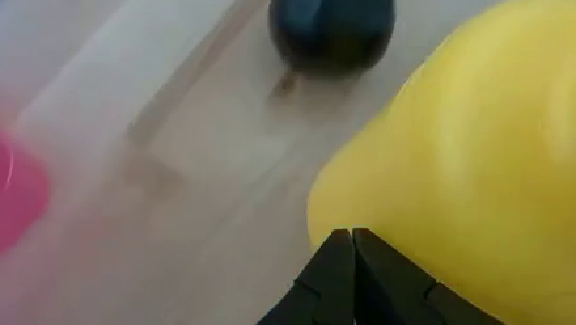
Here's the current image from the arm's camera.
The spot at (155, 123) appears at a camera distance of 0.208 m.
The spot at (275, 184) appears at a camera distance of 0.205 m.
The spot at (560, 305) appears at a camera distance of 0.082 m.
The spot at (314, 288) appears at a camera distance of 0.071 m.
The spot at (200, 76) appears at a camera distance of 0.215 m.
